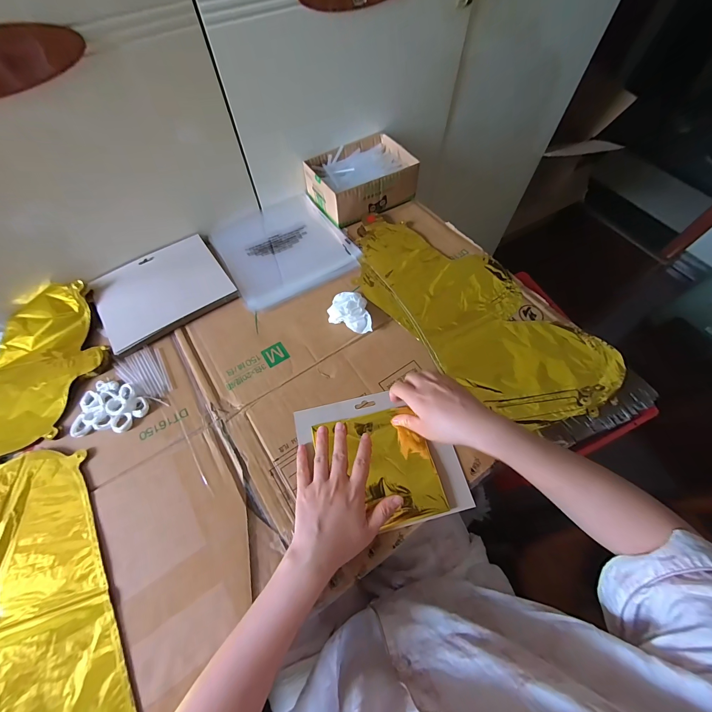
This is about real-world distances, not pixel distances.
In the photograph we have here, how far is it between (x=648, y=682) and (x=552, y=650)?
8.1 cm

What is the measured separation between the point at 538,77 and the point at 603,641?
1599 millimetres

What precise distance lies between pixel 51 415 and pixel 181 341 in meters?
0.185

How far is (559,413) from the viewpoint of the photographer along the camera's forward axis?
1.402 ft

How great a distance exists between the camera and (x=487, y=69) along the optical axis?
124.1 cm

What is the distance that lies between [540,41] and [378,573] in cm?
164.9

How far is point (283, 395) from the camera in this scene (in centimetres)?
43.4

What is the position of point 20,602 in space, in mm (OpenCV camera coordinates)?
(-348, 255, 323)

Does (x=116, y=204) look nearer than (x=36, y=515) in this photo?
No

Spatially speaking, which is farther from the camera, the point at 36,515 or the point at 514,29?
the point at 514,29

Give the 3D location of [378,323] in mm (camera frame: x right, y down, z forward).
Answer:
(35, -51, 484)

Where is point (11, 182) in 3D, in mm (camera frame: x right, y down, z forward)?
(-480, -242, 433)

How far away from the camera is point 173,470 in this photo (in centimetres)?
38.9

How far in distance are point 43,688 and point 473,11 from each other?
1.103m

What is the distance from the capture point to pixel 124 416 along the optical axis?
417 millimetres

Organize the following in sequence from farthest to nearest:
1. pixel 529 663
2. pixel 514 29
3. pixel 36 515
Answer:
pixel 514 29, pixel 36 515, pixel 529 663

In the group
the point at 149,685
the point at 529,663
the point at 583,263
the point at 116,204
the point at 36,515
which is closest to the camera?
the point at 529,663

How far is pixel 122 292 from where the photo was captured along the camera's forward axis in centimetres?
51.4

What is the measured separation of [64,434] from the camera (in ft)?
1.352

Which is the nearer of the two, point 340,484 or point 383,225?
point 340,484

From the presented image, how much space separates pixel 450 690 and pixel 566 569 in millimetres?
537

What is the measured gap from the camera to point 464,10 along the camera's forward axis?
539mm

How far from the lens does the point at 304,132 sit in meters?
0.636
